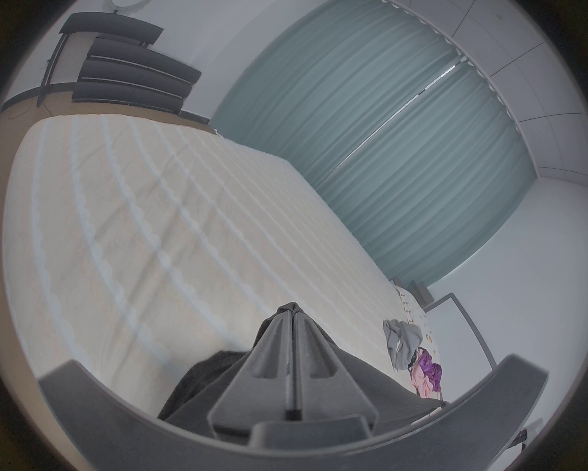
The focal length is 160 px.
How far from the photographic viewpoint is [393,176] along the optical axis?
1282 mm

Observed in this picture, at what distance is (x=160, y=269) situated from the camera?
6.50 inches

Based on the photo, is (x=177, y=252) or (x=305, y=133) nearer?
(x=177, y=252)

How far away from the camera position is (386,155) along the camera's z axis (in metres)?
1.248

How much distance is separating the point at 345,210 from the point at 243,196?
4.250ft

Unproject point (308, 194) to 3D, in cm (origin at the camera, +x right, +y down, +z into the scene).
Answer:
(9.8, -27.1, 102.3)

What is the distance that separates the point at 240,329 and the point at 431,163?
183.2cm

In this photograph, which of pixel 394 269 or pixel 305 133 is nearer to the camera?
pixel 305 133

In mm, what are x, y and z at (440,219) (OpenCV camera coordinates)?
(1458, -162, 1226)

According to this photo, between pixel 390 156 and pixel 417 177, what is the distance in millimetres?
325

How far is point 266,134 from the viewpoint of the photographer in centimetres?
151.3

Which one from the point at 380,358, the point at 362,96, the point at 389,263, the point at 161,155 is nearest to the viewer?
the point at 161,155

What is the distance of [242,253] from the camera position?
0.963ft

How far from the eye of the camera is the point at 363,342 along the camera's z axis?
384 mm

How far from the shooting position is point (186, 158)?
0.330 m

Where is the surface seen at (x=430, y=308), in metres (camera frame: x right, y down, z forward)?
(1.367, 0.723, 1.188)

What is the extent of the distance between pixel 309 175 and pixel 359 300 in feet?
4.242

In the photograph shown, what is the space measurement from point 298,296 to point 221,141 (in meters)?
0.644

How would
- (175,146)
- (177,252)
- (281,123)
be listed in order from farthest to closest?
(281,123)
(175,146)
(177,252)

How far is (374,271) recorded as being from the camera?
3.367 feet

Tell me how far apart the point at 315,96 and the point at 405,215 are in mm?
1448

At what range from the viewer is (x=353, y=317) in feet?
1.426

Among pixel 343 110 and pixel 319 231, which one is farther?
pixel 343 110
